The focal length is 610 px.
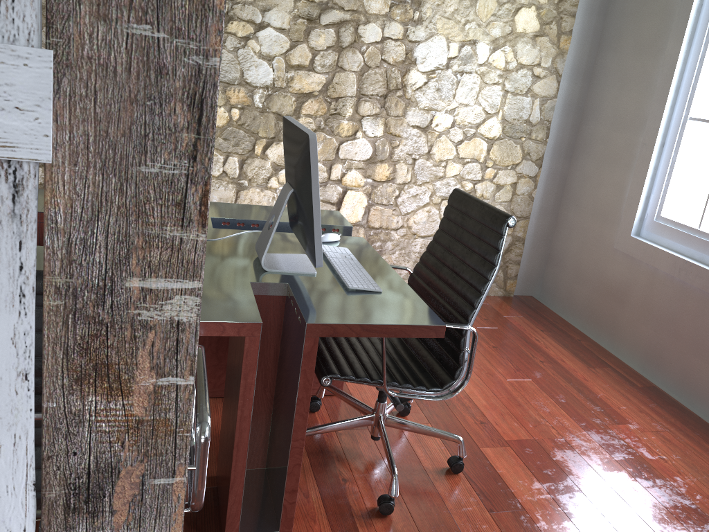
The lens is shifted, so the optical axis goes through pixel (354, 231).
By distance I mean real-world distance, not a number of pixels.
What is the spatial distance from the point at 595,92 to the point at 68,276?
156 inches

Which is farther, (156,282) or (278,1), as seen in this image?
(278,1)

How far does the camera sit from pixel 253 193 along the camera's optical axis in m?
3.67

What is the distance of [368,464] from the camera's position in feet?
7.55

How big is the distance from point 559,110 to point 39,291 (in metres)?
3.72

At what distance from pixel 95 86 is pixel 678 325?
3.37 m

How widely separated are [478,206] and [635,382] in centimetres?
180

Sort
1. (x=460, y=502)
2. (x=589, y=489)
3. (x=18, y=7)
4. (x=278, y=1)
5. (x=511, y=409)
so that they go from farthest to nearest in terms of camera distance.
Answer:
1. (x=278, y=1)
2. (x=511, y=409)
3. (x=589, y=489)
4. (x=460, y=502)
5. (x=18, y=7)

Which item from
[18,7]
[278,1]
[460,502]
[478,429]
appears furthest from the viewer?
[278,1]

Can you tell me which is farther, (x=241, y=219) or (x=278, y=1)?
(x=278, y=1)

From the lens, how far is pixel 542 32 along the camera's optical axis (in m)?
3.87

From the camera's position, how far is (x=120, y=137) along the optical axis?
679 mm

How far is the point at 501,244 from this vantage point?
2.02 m

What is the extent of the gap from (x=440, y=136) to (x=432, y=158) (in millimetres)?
153

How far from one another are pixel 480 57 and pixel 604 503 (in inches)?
102

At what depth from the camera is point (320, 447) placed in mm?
2363

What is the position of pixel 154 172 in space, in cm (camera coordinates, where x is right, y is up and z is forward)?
(-23, 7, 70)

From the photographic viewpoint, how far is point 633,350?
3575 mm

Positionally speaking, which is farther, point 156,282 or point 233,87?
point 233,87

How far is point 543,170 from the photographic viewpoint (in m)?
4.19

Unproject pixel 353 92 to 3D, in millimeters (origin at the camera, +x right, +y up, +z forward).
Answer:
(-6, 831, 3661)

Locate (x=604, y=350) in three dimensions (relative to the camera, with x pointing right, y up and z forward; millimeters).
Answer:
(1504, -712, 3685)

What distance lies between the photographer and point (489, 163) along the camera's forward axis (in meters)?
4.04
